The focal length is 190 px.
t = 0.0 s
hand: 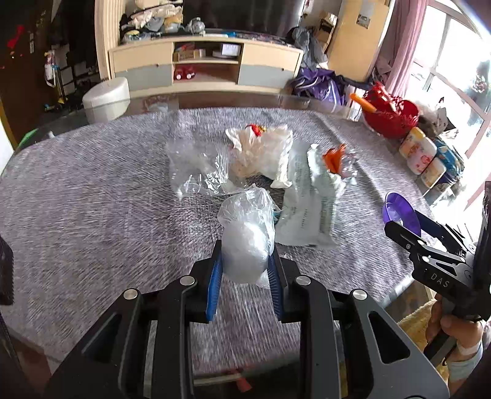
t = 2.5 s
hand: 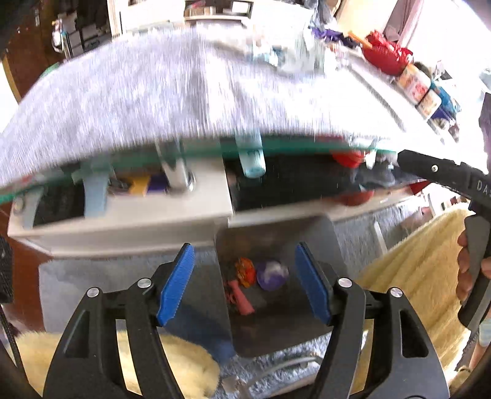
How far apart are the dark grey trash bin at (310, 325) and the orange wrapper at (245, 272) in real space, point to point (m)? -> Approximately 0.126 meters.
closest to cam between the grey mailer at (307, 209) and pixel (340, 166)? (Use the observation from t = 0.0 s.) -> The grey mailer at (307, 209).
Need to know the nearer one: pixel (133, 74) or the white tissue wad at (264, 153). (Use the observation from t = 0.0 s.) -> The white tissue wad at (264, 153).
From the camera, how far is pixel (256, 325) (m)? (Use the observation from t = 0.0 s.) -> Approximately 0.136 meters.
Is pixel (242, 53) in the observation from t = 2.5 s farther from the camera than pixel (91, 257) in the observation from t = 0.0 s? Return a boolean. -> True
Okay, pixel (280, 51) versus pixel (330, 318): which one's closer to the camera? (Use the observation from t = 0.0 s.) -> Pixel (330, 318).
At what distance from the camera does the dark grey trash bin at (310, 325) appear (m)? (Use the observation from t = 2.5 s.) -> Approximately 0.212 meters.
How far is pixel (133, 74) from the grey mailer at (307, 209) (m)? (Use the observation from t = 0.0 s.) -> Approximately 1.500 meters.
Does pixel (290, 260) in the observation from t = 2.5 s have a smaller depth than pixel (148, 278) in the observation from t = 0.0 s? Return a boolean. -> False
